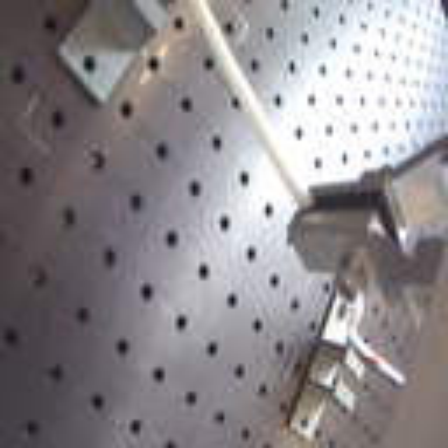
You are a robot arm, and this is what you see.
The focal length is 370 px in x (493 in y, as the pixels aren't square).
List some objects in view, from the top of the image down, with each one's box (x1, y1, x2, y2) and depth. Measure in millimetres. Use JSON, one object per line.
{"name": "metal angle bracket", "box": [60, 0, 164, 105], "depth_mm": 163}
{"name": "metal angle bracket", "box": [287, 298, 364, 441], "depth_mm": 267}

